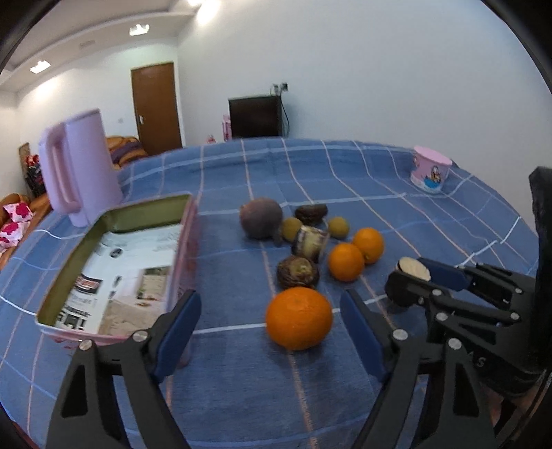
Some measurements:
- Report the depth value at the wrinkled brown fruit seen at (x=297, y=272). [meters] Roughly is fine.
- The wrinkled brown fruit seen at (x=297, y=272) sits about 0.17 meters away.
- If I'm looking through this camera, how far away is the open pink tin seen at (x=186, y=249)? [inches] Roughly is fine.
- 7 inches or so.
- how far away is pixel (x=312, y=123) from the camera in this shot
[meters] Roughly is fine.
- The depth is 1.40 meters.
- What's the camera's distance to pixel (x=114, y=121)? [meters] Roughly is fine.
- I'd say 2.63 meters.
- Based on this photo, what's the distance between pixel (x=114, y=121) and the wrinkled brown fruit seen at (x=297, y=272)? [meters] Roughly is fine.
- It's about 4.32 meters.
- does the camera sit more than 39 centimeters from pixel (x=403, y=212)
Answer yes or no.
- No
